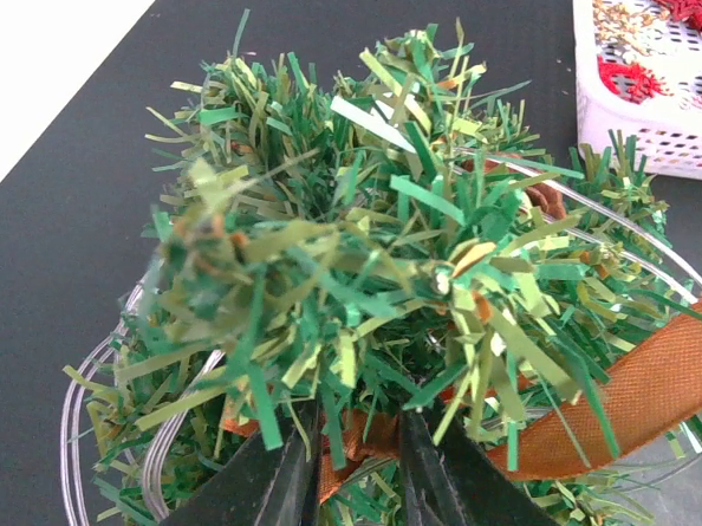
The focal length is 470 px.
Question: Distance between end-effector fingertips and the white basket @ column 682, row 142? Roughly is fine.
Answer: About 0.34m.

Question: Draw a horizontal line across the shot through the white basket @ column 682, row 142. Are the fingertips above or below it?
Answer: Below.

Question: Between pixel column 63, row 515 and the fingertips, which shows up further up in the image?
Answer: The fingertips.

